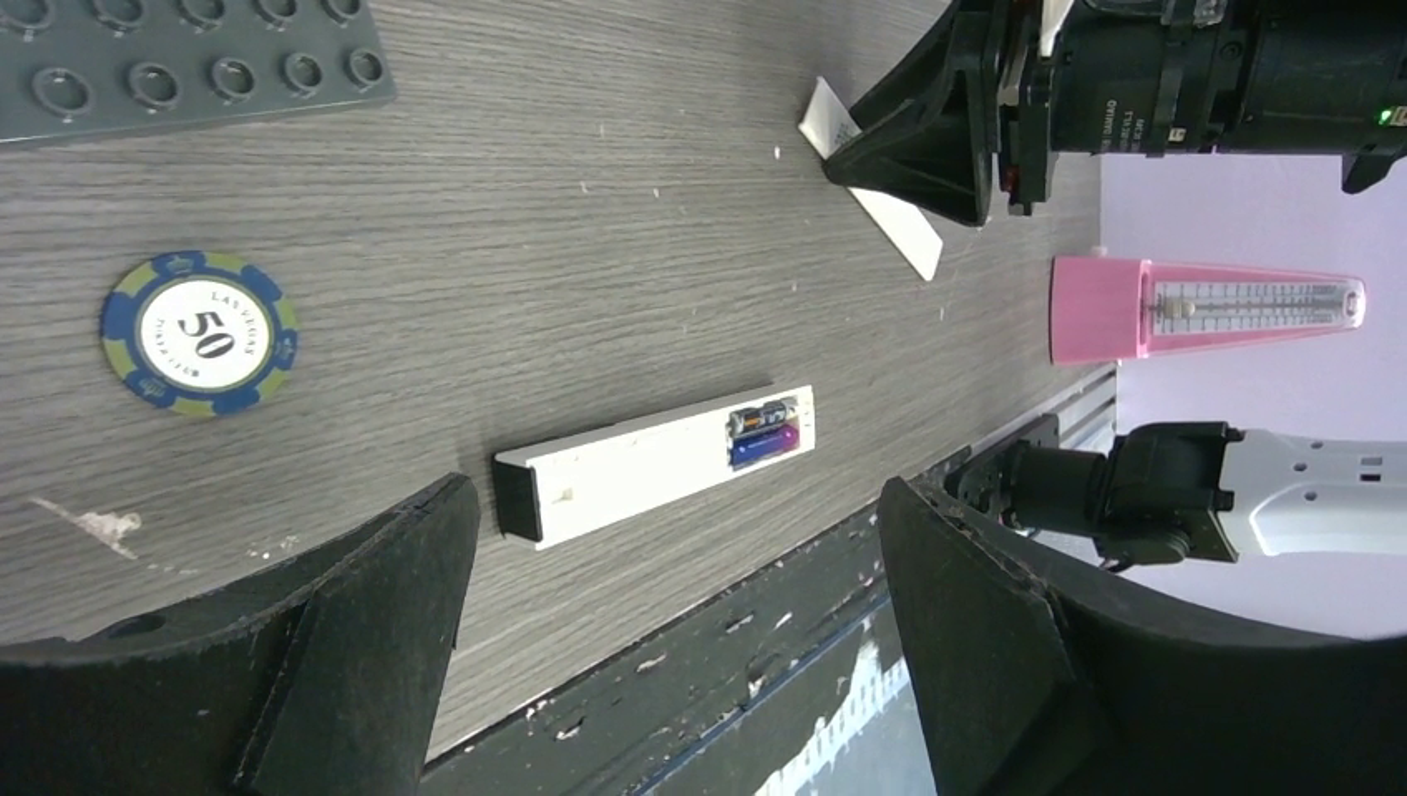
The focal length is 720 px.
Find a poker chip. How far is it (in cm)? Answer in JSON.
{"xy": [198, 310], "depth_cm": 17.1}
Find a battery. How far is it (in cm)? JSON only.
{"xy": [769, 443], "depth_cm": 30.2}
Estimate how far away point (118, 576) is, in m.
0.17
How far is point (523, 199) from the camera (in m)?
0.24
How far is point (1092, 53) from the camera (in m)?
0.25
